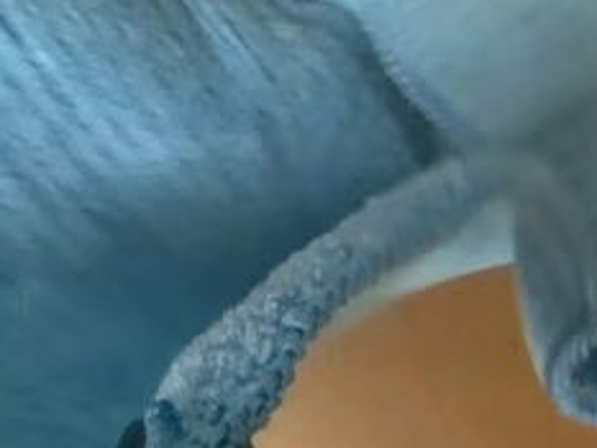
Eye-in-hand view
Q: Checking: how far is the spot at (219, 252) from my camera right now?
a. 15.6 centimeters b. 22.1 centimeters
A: b. 22.1 centimeters
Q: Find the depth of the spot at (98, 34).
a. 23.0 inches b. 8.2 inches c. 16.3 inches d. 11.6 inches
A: b. 8.2 inches
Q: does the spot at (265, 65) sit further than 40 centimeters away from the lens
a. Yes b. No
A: b. No
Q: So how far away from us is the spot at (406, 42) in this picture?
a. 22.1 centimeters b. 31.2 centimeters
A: a. 22.1 centimeters
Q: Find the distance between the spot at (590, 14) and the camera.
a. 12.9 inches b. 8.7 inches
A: b. 8.7 inches
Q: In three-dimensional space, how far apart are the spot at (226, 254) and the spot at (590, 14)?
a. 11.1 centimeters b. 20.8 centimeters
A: a. 11.1 centimeters
